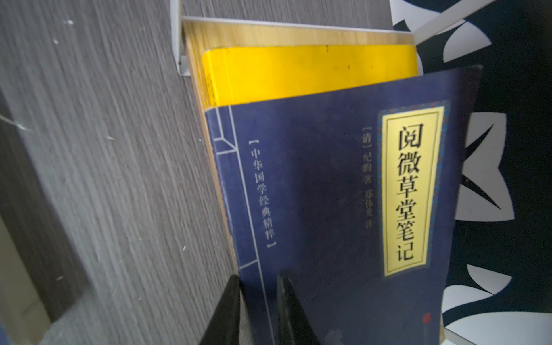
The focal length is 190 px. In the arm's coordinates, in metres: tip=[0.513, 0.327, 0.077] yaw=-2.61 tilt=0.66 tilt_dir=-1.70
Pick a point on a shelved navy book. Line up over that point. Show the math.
Shelved navy book: pixel (328, 209)
Going straight down, the gripper lands at: (229, 249)
Offset right in the picture ≈ 0.034 m
Offset up in the picture ≈ 0.034 m
Picture right, in the arm's axes = (cos(yaw), sin(yaw)) = (cos(-2.61), sin(-2.61)) = (-0.862, -0.507)
Picture up, in the arm's axes = (-sin(yaw), cos(yaw)) = (0.507, -0.862)
Move = offset right × picture right + offset up × picture up = 0.034 × (-0.862, -0.507) + 0.034 × (0.507, -0.862) = (-0.012, -0.047) m
Goal = tip + move = (0.513, 0.327) + (-0.012, -0.047) = (0.501, 0.280) m
Distance to move = √((-0.012)² + (-0.047)²) = 0.049 m
Lined up before the move (within 0.02 m)? 0.049 ≥ 0.02, so no
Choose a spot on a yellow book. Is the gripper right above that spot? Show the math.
Yellow book: pixel (298, 71)
Going straight down, the gripper lands at: (229, 249)
Offset right in the picture ≈ 0.021 m
Offset up in the picture ≈ 0.103 m
Picture right, in the arm's axes = (cos(yaw), sin(yaw)) = (cos(-2.61), sin(-2.61)) = (-0.862, -0.507)
Picture up, in the arm's axes = (-sin(yaw), cos(yaw)) = (0.507, -0.862)
Move = offset right × picture right + offset up × picture up = 0.021 × (-0.862, -0.507) + 0.103 × (0.507, -0.862) = (0.034, -0.099) m
Goal = tip + move = (0.513, 0.327) + (0.034, -0.099) = (0.547, 0.228) m
Distance to move = √(0.034² + (-0.099)²) = 0.105 m
Lined up (within 0.02 m)? 0.105 ≥ 0.02, so no
